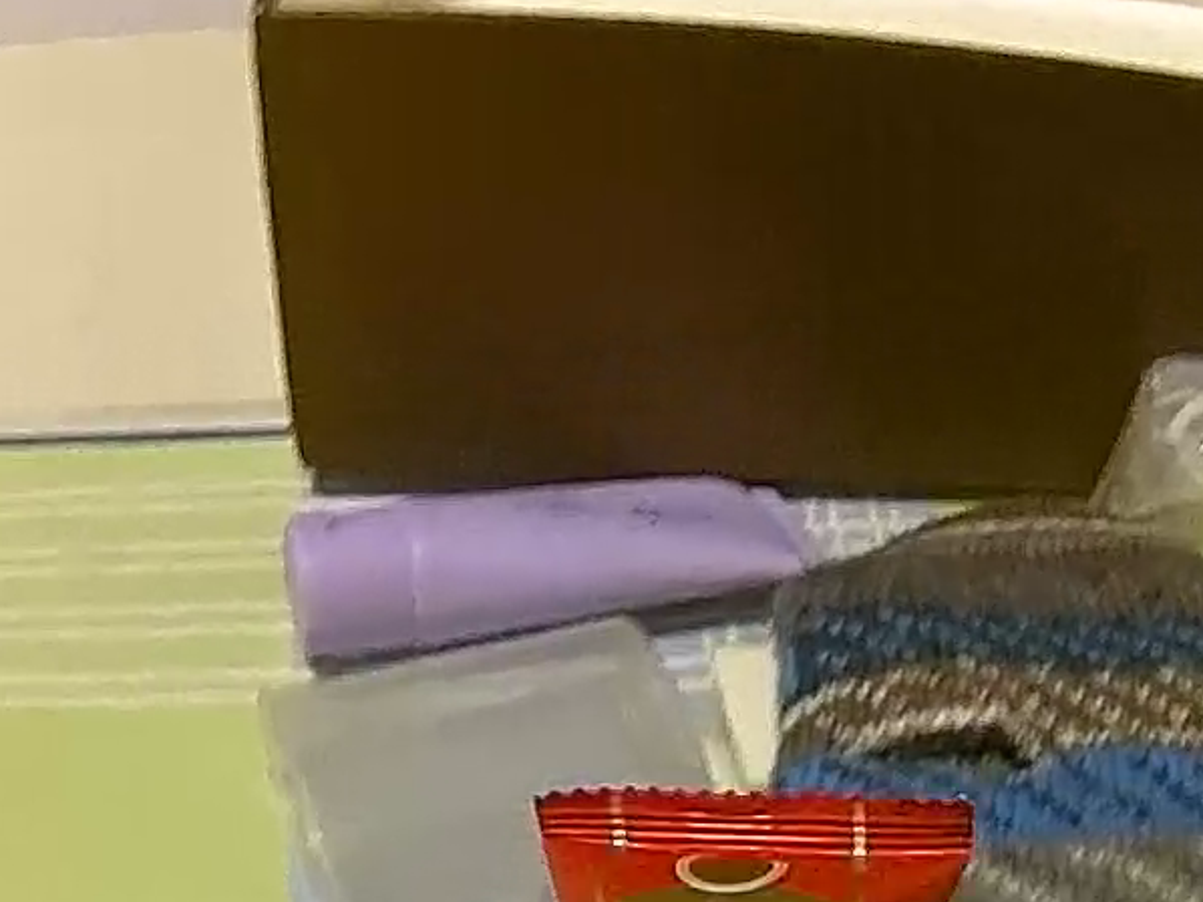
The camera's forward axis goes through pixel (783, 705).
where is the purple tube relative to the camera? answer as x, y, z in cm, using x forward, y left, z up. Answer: 29.0, 5.9, 1.1
